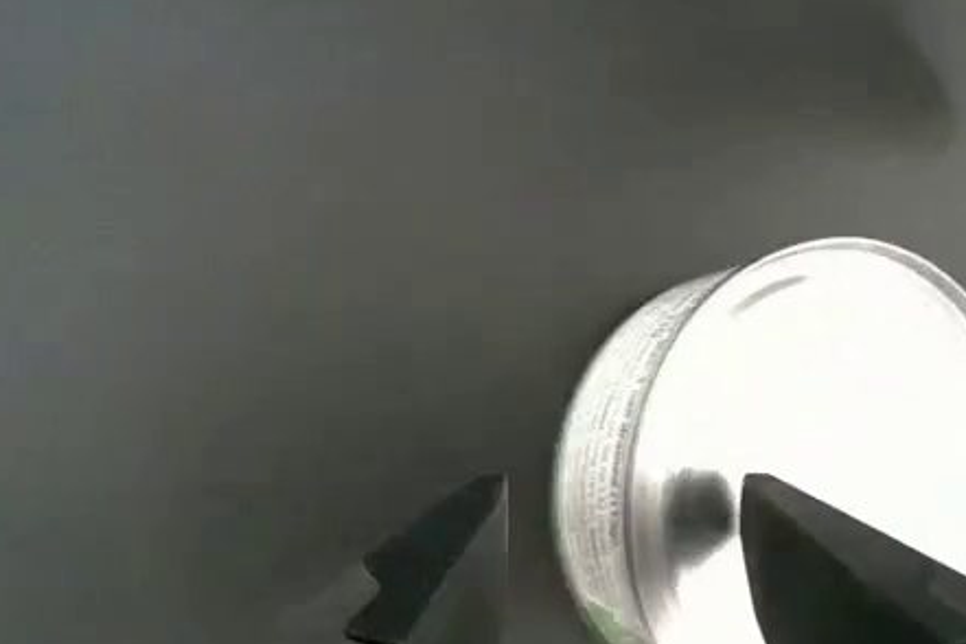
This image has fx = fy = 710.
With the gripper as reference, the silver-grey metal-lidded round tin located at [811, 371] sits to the right.
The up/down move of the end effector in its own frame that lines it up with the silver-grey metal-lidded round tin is 2 centimeters up.
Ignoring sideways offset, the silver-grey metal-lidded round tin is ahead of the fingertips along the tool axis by 2 centimeters.
